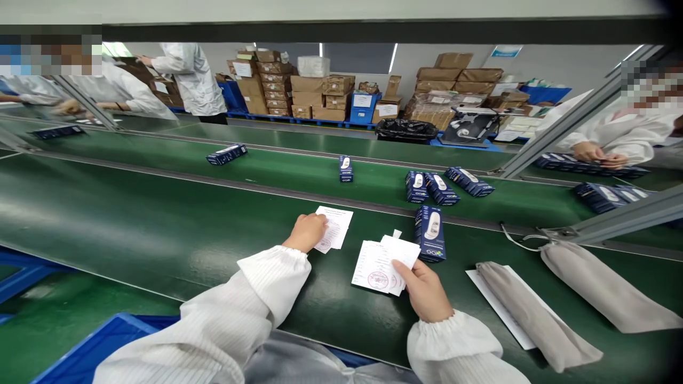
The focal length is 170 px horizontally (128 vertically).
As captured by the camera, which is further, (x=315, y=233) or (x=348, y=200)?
(x=348, y=200)

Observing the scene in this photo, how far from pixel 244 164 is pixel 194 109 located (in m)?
1.513

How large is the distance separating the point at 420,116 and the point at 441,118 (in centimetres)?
35.6

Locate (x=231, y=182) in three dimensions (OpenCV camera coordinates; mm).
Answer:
(-354, -49, 564)

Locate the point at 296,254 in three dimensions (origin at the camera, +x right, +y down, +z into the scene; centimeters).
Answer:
(-6.9, 13.5, 28.1)

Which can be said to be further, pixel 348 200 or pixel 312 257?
pixel 348 200

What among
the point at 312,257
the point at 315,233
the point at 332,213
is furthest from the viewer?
the point at 332,213

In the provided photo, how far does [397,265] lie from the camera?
0.990 feet

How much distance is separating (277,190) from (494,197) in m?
0.756

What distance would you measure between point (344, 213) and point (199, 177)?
1.820 feet

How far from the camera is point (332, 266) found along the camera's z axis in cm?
36.3

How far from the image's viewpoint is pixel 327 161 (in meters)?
0.705

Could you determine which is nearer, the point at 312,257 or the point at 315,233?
the point at 315,233

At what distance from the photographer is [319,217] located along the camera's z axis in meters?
0.374

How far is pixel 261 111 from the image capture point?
3498mm

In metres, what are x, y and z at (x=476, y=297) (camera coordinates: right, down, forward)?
(0.266, 0.265, 0.323)

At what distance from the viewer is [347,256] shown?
0.378m

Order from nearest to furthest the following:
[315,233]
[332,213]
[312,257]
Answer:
[315,233]
[312,257]
[332,213]

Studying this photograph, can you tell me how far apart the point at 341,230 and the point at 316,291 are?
0.560 feet

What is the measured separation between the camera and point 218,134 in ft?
5.920

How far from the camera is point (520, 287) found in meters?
0.298

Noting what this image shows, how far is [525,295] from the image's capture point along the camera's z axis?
288 mm

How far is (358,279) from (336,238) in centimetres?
12.5
